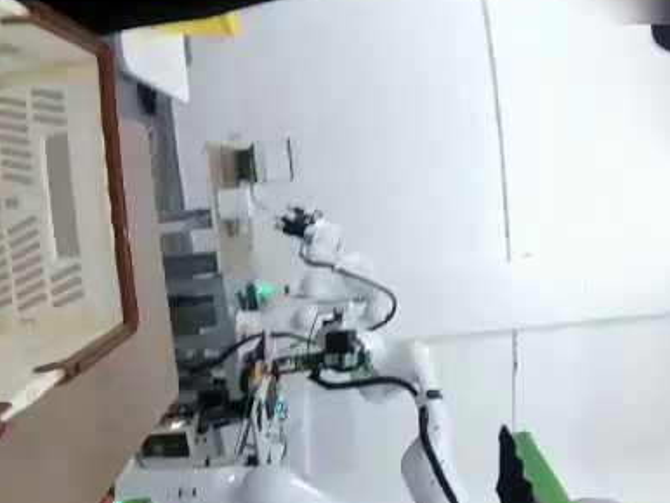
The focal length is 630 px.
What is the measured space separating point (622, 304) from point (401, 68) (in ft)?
8.332

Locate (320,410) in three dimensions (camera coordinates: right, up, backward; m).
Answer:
(-0.083, -0.940, -3.661)

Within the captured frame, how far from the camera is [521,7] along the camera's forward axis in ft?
14.371

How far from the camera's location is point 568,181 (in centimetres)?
459.2

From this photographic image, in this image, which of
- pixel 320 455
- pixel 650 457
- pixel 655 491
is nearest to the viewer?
pixel 320 455

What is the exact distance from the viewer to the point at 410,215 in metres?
4.677

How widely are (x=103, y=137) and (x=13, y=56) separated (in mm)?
104

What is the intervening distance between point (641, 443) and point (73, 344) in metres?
5.590

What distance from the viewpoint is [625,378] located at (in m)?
4.874

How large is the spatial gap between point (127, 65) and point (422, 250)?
12.238ft

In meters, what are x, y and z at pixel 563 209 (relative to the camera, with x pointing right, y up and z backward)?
(1.748, 0.349, -4.632)

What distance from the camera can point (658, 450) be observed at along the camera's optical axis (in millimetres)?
4900

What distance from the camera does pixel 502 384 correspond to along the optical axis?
4879mm

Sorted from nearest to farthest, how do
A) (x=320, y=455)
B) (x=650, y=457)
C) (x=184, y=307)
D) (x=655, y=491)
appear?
(x=184, y=307), (x=320, y=455), (x=655, y=491), (x=650, y=457)

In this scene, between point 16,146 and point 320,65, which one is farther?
point 320,65

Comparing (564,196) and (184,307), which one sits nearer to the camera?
(184,307)

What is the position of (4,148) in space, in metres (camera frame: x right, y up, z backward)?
(-0.287, 0.097, -0.496)

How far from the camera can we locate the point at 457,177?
4.617 meters

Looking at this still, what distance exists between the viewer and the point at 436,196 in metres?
4.646

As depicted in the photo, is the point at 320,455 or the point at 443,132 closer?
the point at 320,455

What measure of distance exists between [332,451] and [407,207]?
190.3cm

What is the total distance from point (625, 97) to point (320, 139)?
2391 mm

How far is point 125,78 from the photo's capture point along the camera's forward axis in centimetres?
359.7
